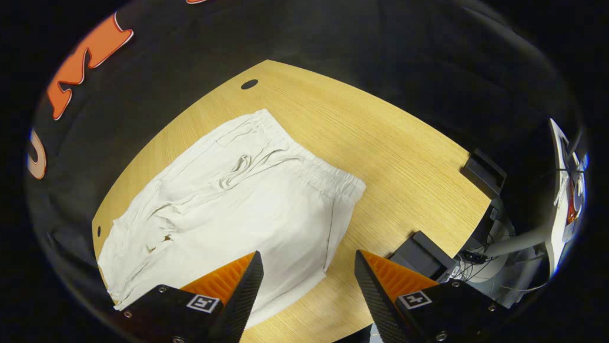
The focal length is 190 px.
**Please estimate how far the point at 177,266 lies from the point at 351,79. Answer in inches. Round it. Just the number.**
34

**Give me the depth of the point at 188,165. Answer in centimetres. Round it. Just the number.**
34

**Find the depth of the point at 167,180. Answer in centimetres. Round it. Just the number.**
33

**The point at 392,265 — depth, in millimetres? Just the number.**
106

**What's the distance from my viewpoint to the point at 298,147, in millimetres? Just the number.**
296

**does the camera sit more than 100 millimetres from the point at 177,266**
Yes.

